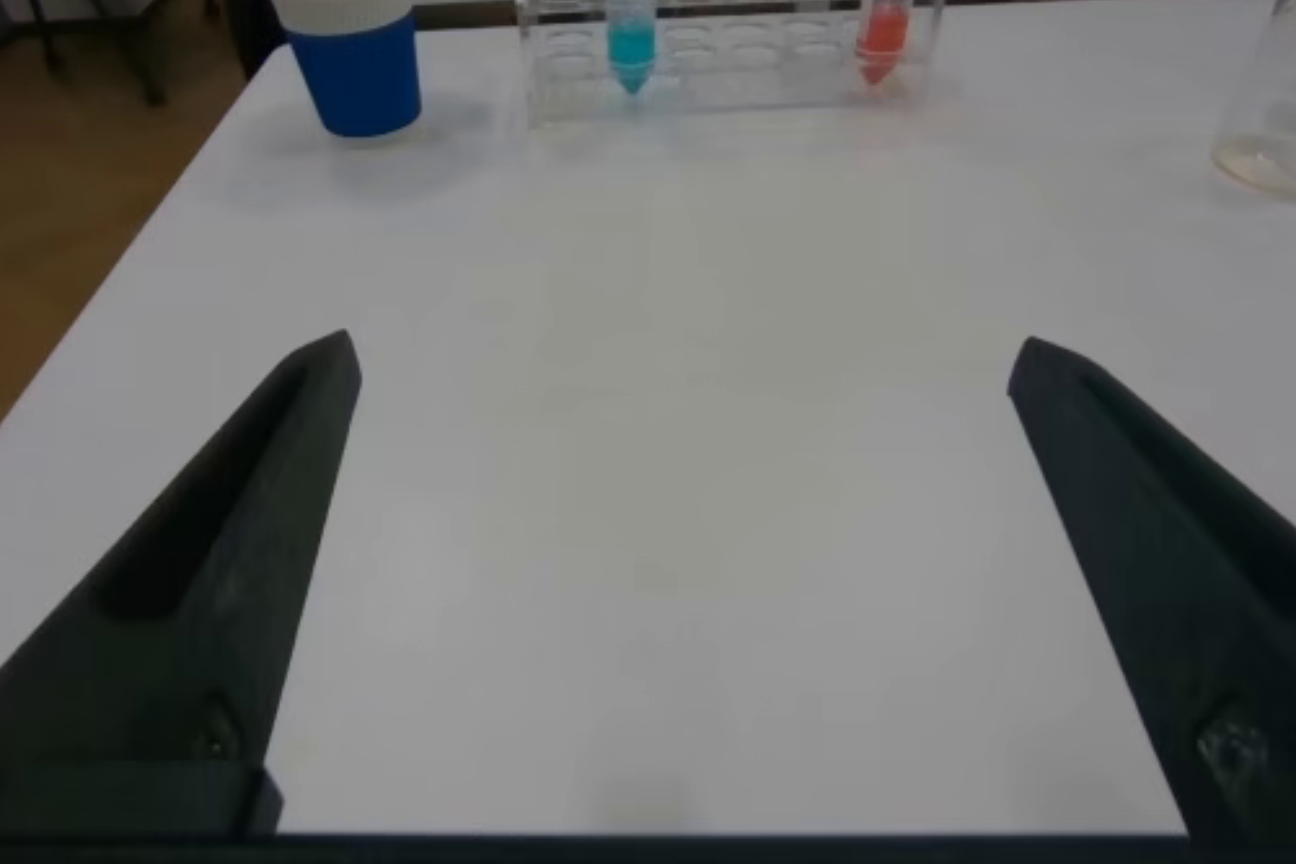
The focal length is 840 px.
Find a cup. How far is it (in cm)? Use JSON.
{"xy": [360, 78], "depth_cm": 45.6}
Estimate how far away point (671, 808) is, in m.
0.217
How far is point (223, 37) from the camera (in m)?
2.656
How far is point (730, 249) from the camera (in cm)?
39.8
